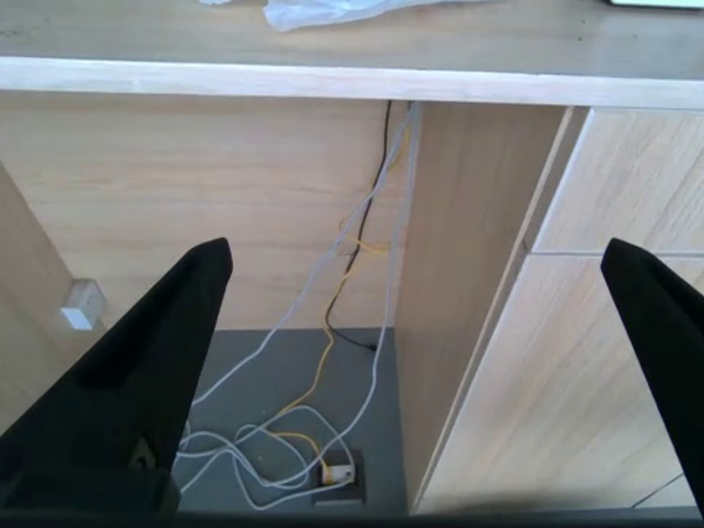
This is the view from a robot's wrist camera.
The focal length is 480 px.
Question: Range to the point at (433, 370)?
Answer: 73.1 cm

Question: Please give distance of the point at (433, 370) from the point at (134, 254).
Answer: 73.7 cm

Question: Would you say the point at (371, 299) or the point at (565, 222) is farther from the camera?
Answer: the point at (371, 299)

Question: I want to know how far the point at (408, 292) is from the camera.
Answer: 102.9 cm

Question: Let me check the distance from the point at (91, 329) to the point at (255, 475).
Answer: 51.3 cm

Question: Length of the straight line joining the point at (408, 292) and the point at (371, 299)?
Answer: 20.1 cm

Question: Camera-to-point at (134, 254) range?
Answer: 112.1 cm

